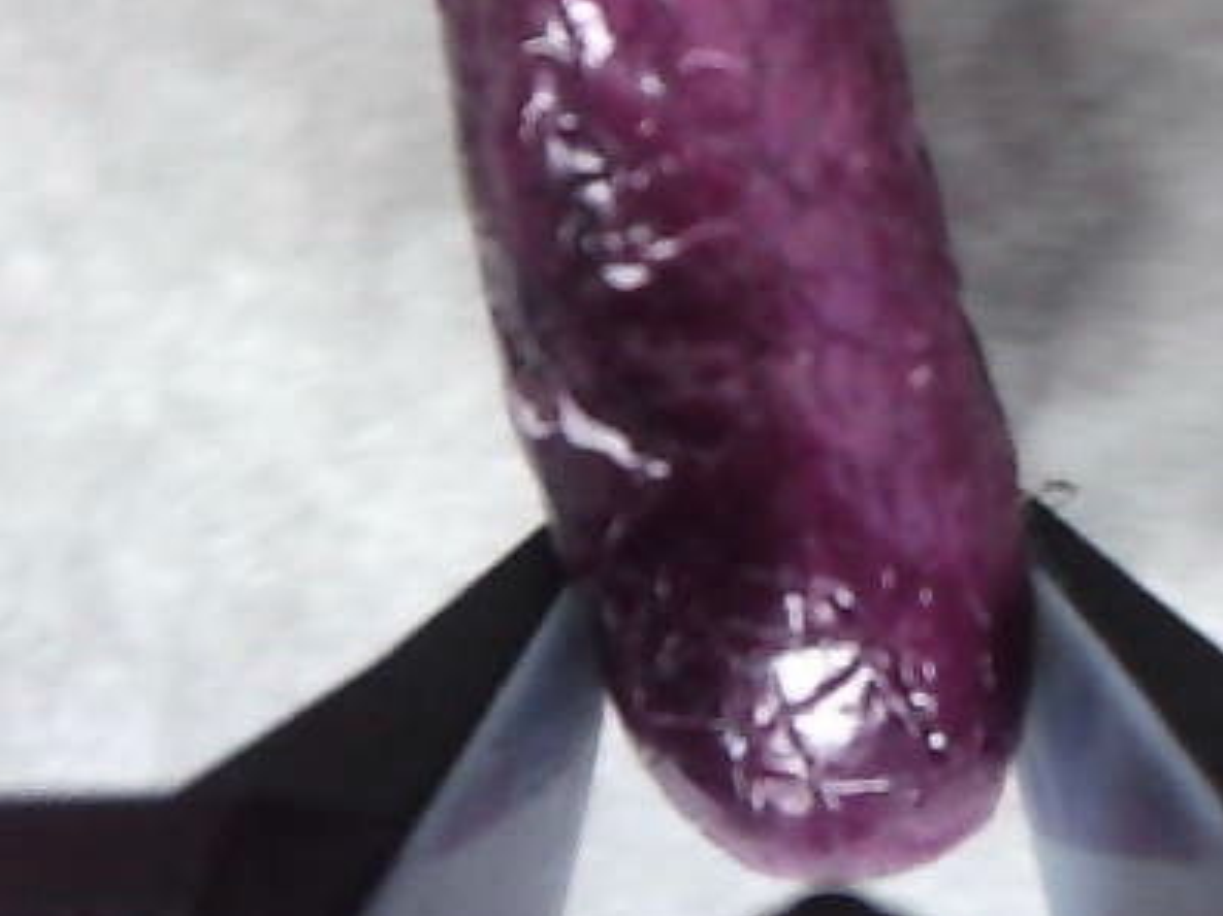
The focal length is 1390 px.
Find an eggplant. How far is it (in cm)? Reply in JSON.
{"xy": [710, 205], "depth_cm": 9.1}
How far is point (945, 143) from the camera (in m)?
0.131
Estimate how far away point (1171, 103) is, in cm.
12.7
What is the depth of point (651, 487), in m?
0.095
